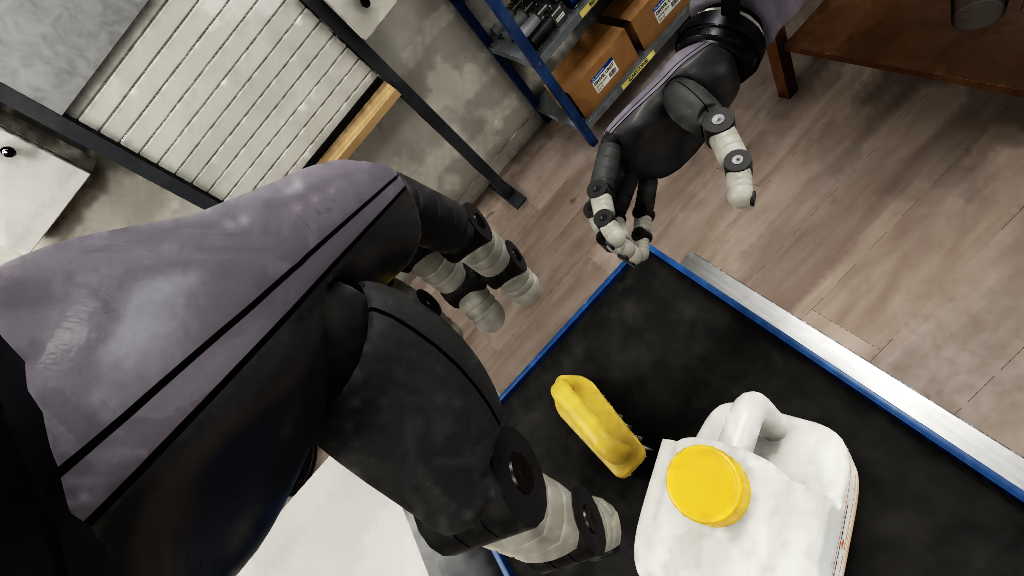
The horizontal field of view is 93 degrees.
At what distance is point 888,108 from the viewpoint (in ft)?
4.892

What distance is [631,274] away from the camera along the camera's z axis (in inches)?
28.57

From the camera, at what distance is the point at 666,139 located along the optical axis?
0.386 meters

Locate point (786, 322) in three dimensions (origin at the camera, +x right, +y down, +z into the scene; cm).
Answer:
(34.1, 4.3, 60.2)

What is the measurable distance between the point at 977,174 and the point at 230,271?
5.846ft

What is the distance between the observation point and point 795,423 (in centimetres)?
41.5

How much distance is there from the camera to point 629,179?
0.396 m

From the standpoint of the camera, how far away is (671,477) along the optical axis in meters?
0.315

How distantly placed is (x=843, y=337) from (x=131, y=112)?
7.151 feet

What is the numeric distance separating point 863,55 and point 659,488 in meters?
1.561

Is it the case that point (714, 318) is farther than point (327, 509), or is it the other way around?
point (327, 509)

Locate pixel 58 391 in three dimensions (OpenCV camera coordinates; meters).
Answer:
(-0.040, 0.009, 0.043)

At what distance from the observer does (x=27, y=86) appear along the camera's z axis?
4.413ft

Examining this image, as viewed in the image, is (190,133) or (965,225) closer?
(965,225)

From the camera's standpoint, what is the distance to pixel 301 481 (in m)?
2.292

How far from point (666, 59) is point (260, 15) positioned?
5.289ft

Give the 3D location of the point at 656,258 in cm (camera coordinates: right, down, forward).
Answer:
(21.2, -4.3, 71.3)

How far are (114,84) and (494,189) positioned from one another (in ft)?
4.893

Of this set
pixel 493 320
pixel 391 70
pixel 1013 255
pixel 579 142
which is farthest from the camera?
pixel 579 142

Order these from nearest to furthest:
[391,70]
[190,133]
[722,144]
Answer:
[722,144], [190,133], [391,70]

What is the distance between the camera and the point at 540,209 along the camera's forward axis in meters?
2.206

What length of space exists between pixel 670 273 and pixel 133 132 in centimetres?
171.2

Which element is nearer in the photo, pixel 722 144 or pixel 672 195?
pixel 722 144
